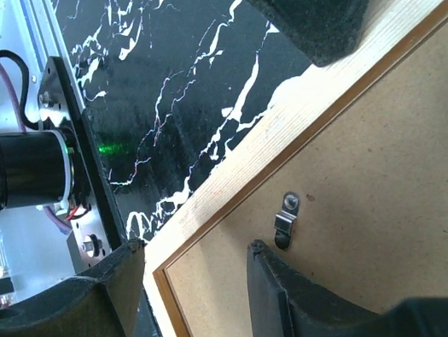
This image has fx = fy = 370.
The side offset from the fingertips to the board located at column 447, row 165 works out to 6.9 cm to the right.
The small metal clip is located 3.9 cm from the end effector's fingertips.
